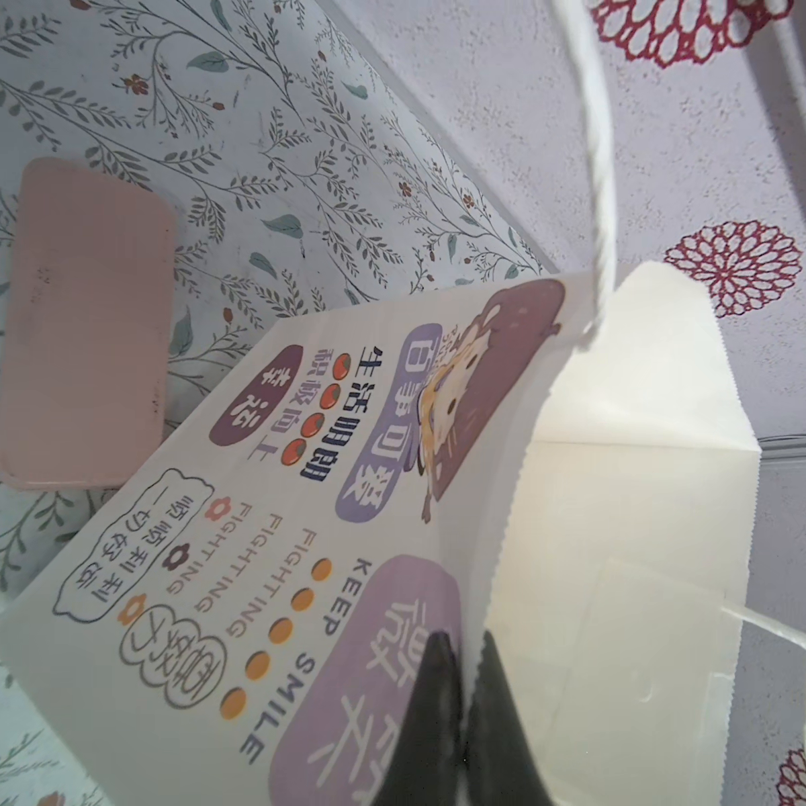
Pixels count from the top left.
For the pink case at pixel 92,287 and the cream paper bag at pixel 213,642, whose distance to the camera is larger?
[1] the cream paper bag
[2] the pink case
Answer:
2
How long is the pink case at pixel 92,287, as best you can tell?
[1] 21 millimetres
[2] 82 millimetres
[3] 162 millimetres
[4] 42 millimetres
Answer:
3
